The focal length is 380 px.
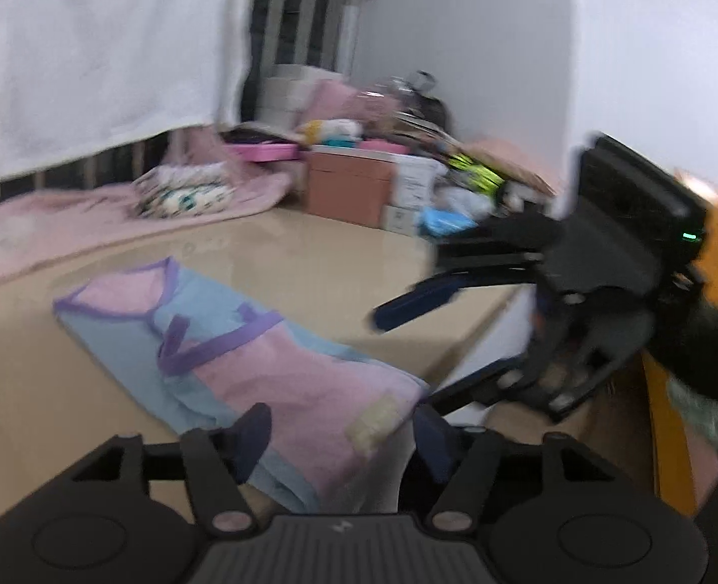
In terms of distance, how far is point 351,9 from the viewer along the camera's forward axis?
45.17 inches

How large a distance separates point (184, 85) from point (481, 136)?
3.024 ft

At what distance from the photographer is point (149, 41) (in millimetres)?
594

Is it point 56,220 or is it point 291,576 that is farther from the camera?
point 56,220

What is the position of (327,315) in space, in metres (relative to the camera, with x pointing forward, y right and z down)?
(0.342, -0.029, 0.022)

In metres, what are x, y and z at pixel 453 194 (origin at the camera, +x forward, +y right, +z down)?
(0.764, 0.201, -0.211)

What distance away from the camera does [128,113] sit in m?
0.627

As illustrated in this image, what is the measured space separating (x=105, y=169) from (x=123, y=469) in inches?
35.97

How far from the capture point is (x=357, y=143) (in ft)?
2.363

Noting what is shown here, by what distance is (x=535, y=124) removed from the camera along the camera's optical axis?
1.035 metres

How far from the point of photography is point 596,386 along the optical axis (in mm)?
140

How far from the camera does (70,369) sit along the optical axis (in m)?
0.212

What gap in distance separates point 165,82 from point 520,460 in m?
0.910

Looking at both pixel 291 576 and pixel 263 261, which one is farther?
pixel 263 261

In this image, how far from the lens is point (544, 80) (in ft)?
3.192

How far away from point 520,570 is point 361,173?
2.264 feet

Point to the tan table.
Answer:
[17, 387]

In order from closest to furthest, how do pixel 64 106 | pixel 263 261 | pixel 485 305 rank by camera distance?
pixel 485 305 → pixel 263 261 → pixel 64 106
